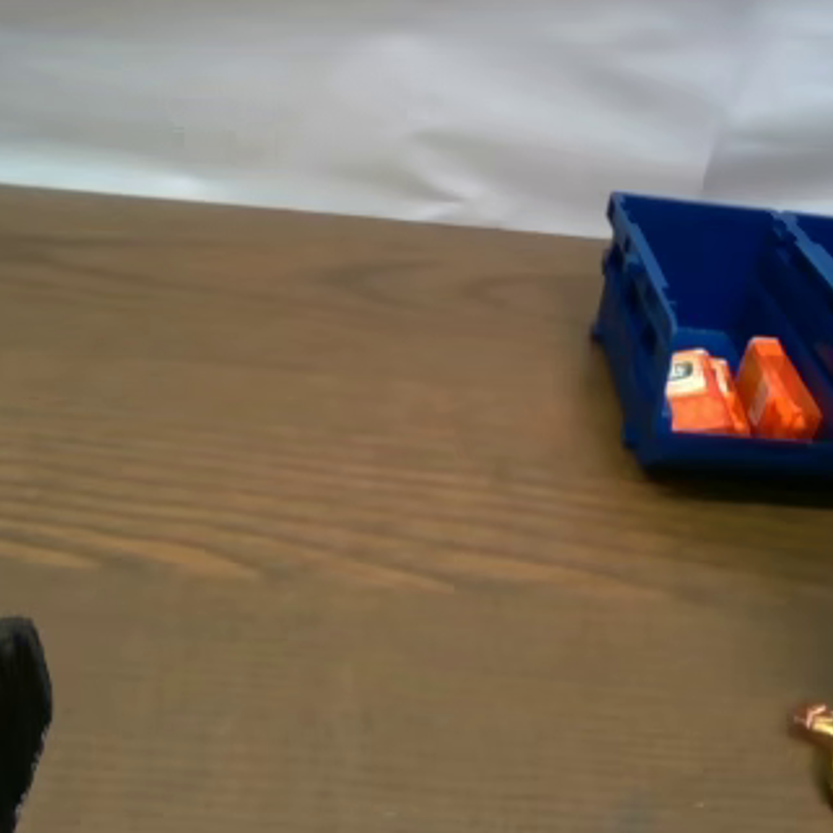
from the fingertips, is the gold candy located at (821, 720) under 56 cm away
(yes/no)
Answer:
Yes.
